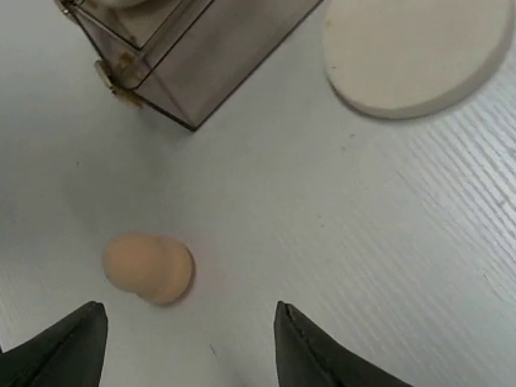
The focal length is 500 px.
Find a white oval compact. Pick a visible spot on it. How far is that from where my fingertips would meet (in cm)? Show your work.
Where the fingertips would meet: at (189, 315), depth ≈ 14.9 cm
White oval compact: at (419, 22), depth ≈ 22.8 cm
Ahead = object depth − fingertip depth = 22.8 − 14.9 = 7.9 cm
Right of the fingertips ≈ 10.3 cm
Down from the fingertips ≈ -12.7 cm
Total distance = √(ahead² + right² + down²) = √(7.9² + 10.3² + (-12.7)²) = 18.2 cm
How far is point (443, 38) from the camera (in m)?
0.222
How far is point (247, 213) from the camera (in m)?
0.277
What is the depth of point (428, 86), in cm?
22.3
